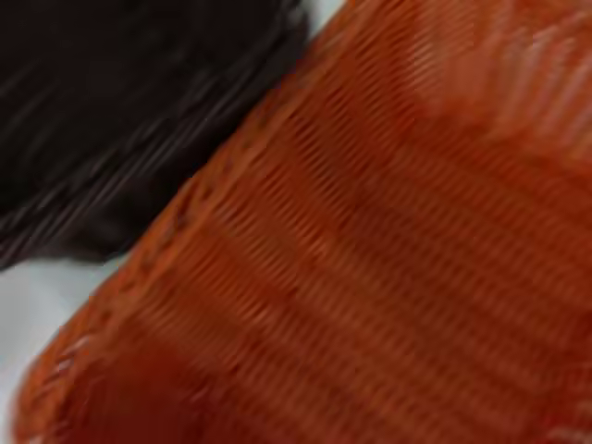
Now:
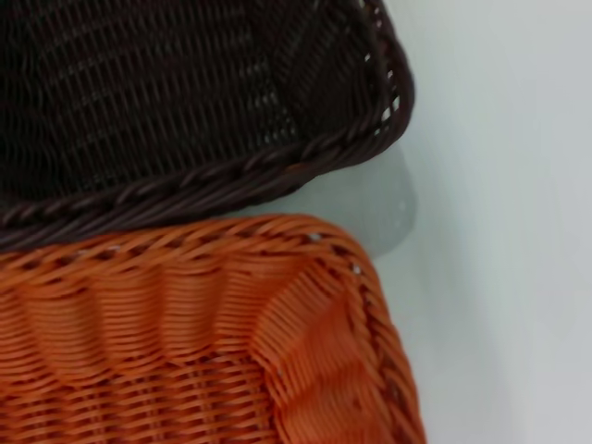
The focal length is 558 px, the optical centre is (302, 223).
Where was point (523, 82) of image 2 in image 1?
out of view
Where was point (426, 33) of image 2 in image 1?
out of view
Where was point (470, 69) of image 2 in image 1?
out of view
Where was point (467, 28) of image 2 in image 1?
out of view
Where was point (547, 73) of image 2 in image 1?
out of view
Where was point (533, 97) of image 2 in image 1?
out of view
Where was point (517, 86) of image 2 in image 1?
out of view
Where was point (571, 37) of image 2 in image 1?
out of view
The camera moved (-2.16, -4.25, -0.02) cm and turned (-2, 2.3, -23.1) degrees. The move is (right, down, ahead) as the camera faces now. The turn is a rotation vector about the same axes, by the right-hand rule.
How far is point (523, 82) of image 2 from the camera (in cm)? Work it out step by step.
In image 1: out of view, so can't triangulate
Estimated depth ≈ 32.3 cm
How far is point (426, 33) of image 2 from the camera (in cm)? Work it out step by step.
In image 1: out of view, so can't triangulate
Estimated depth ≈ 32.7 cm
